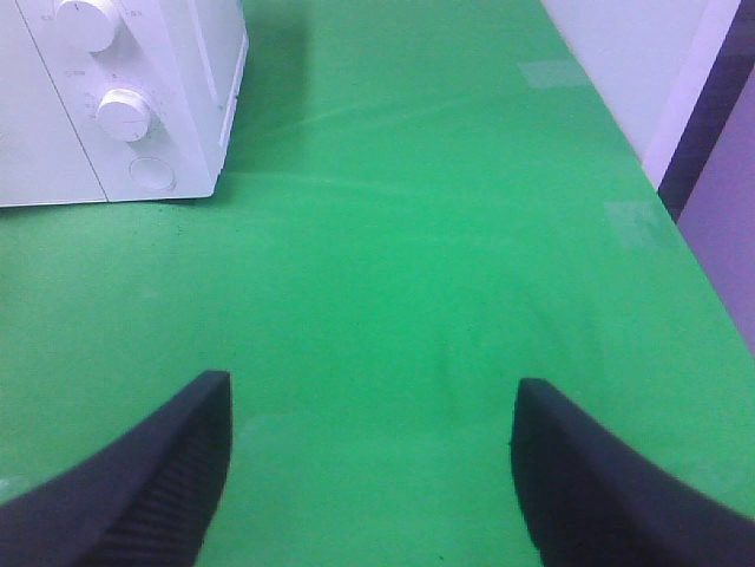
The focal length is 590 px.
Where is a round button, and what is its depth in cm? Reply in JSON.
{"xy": [153, 174], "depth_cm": 49.8}
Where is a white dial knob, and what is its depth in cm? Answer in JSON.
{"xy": [87, 23], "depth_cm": 38.8}
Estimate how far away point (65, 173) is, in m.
0.494
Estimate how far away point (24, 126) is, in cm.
46.0
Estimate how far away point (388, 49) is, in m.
0.712
